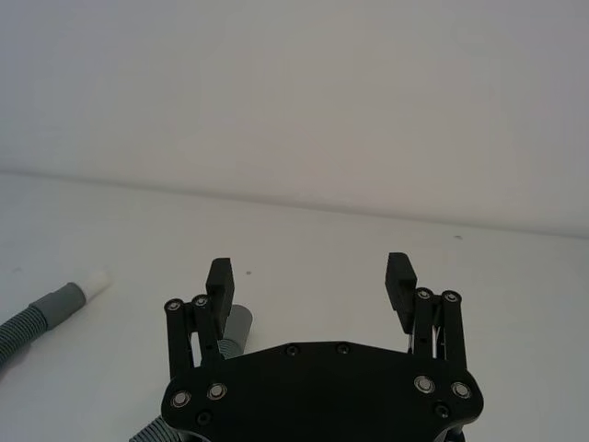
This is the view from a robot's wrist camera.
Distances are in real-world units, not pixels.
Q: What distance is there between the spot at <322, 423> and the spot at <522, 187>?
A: Roughly 41.5 cm.
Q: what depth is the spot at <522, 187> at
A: Roughly 41.0 cm.
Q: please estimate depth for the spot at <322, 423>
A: Roughly 9.2 cm.
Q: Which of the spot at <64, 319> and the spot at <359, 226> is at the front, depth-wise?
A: The spot at <64, 319>.
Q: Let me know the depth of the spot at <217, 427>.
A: Roughly 9.2 cm.
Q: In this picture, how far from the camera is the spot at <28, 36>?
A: Roughly 42.8 cm.
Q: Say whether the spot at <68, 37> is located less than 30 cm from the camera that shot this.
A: No.
